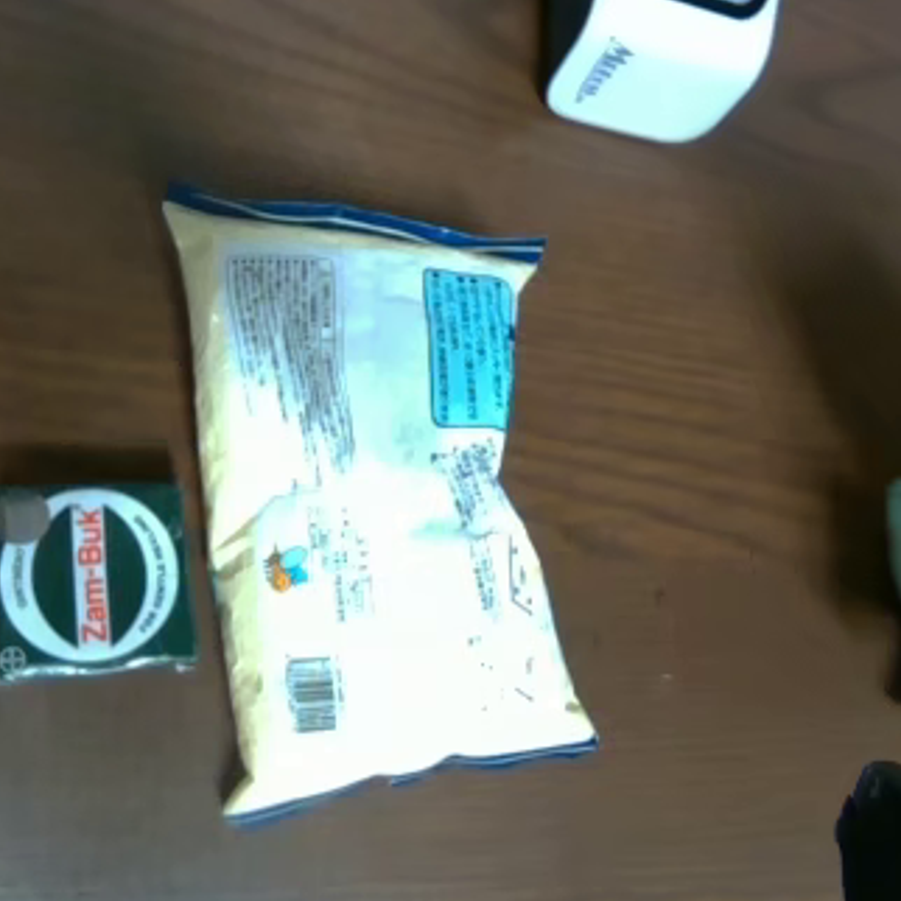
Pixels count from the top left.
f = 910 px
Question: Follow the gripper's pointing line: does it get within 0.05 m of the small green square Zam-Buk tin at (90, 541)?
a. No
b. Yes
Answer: a

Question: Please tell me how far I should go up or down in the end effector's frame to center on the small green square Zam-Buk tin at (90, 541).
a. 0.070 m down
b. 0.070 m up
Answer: a

